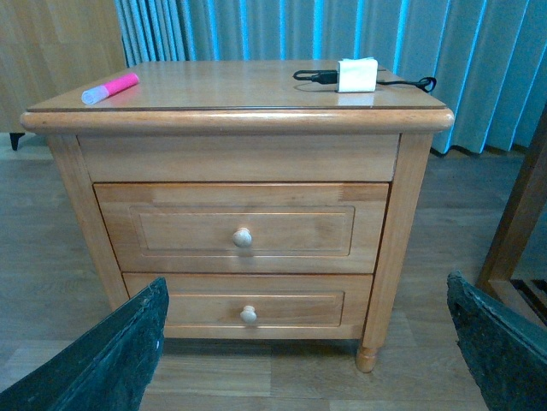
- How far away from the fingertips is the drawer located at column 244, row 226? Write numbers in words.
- Thirty-five centimetres
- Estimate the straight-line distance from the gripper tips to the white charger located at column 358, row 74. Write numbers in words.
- Thirty-eight centimetres
